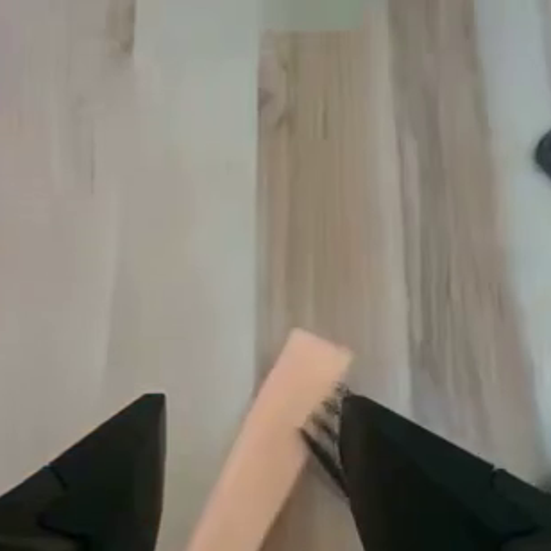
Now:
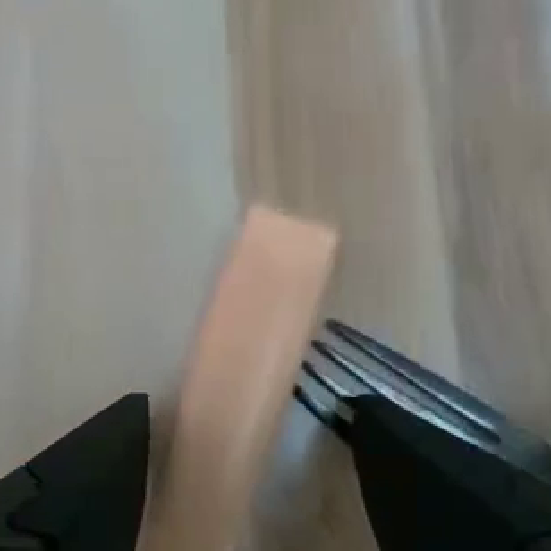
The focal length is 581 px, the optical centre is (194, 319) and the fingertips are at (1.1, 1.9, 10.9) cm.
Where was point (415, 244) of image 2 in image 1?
[387, 353]
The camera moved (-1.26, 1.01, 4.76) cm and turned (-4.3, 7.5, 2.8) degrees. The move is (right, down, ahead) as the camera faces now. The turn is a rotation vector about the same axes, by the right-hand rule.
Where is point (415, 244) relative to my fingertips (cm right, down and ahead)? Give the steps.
In image 1: (387, 353)
Lens distortion: small
Corrected for the turn = (387, 353) rotated by (4.3, -7.5, -2.8) degrees = (306, 302)
Shift in x = 306 − 415 = -109 px
Pixels from centre = 306 − 194 = 112 px
Depth = (focal length × move right − pixels from centre × move ahead) ÷ shift = (581 × (-1.26) − 112 × 4.76) ÷ (-109) = (-732.06 − 533.12) ÷ (-109) = -1265.18 ÷ (-109) = 11.6 cm
Right of the camera = (x − centre x) × depth ÷ focal length = (415 − 194) × 11.6 ÷ 581 = 4.4 cm
Down from the camera = (y − centre y) × depth ÷ focal length = (244 − 319) × 11.6 ÷ 581 = -1.5 cm
Offset = (right, down, depth) − fingertips = (4.4, -1.5, 11.6) − (1.1, 1.9, 10.9) = (3.3, -3.4, 0.7) cm
Between the fingers? no
